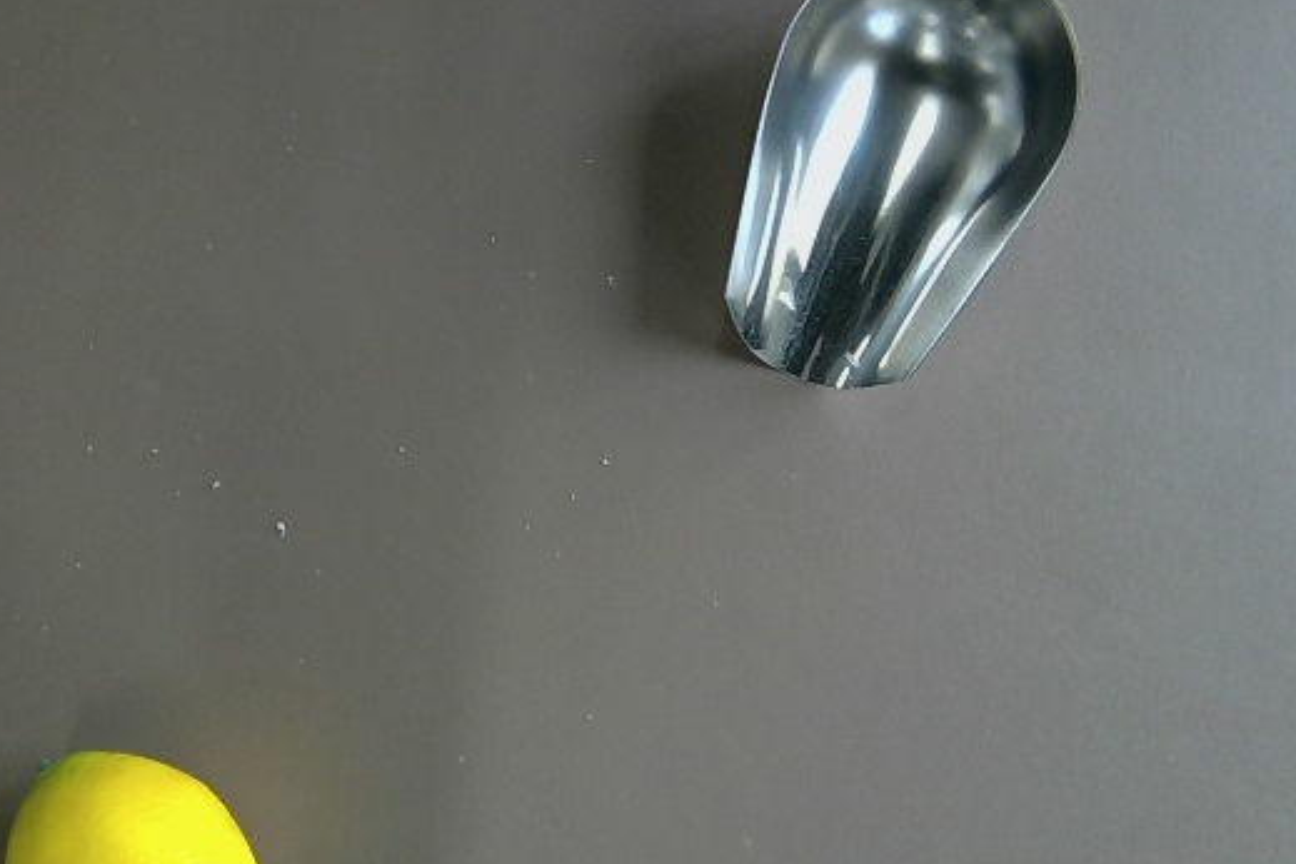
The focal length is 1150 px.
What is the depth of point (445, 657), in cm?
39.9
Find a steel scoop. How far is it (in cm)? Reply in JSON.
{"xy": [920, 108], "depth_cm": 39.3}
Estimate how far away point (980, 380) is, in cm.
41.0
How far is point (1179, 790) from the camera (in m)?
0.40
